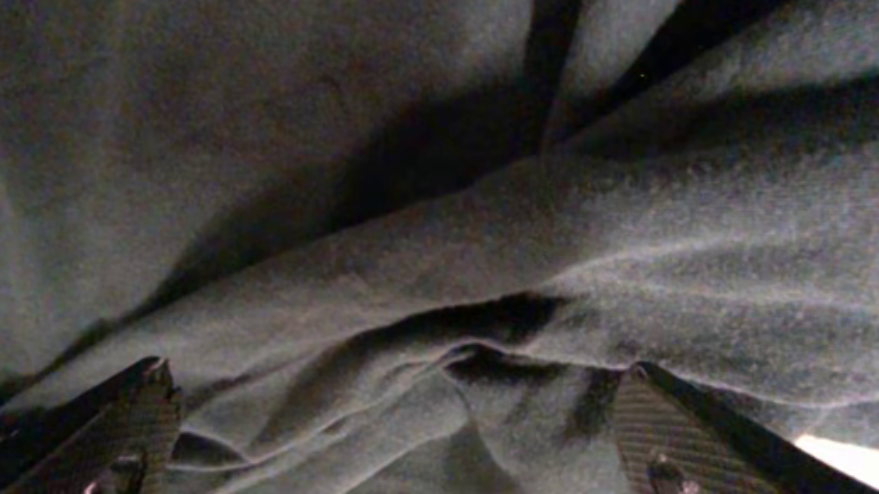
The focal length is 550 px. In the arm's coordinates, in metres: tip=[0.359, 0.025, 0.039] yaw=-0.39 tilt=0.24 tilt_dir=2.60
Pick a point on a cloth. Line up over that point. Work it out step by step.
Cloth: at (409, 151)
Where the gripper would land: (424, 302)
Gap right in the picture ≈ -0.008 m
Gap up in the picture ≈ 0.027 m
Picture right, in the arm's axes = (cos(yaw), sin(yaw)) = (cos(-0.39), sin(-0.39)) = (0.925, -0.380)
Picture up, in the arm's axes = (-sin(yaw), cos(yaw)) = (0.380, 0.925)
Move = gap right × picture right + gap up × picture up = -0.008 × (0.925, -0.380) + 0.027 × (0.380, 0.925) = (0.003, 0.028) m
Target = tip + move = (0.359, 0.025) + (0.003, 0.028) = (0.362, 0.053) m
Distance to move = √(0.003² + 0.028²) = 0.028 m
Lined up to begin with (within 0.02 m)? 0.028 ≥ 0.02, so no
